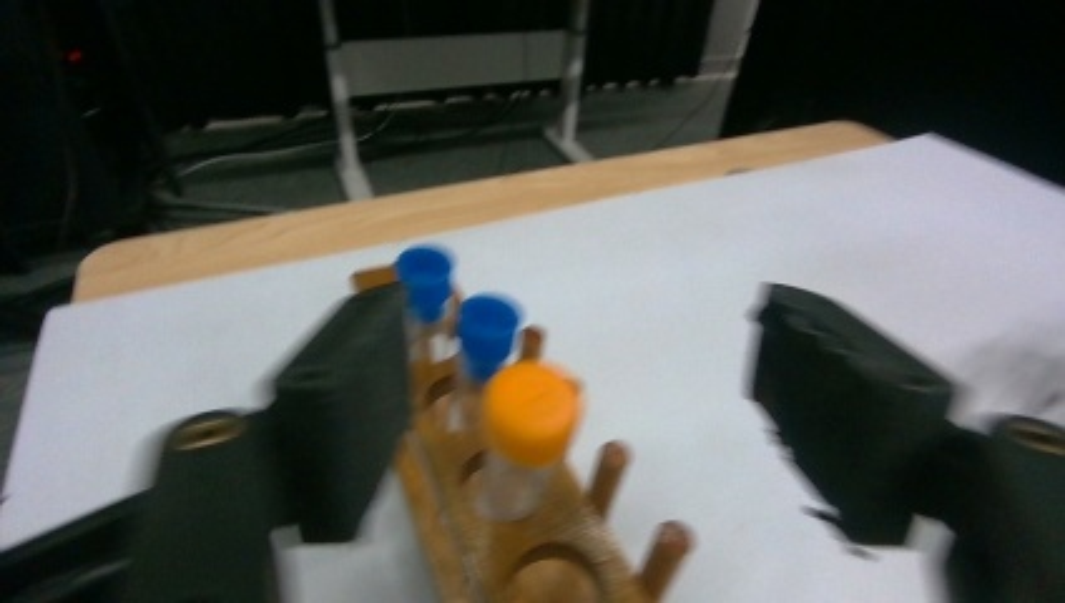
In reality, the orange-capped tube is 1.7 centimetres wide.
The distance from the camera to the orange-capped tube is 11.4 centimetres.
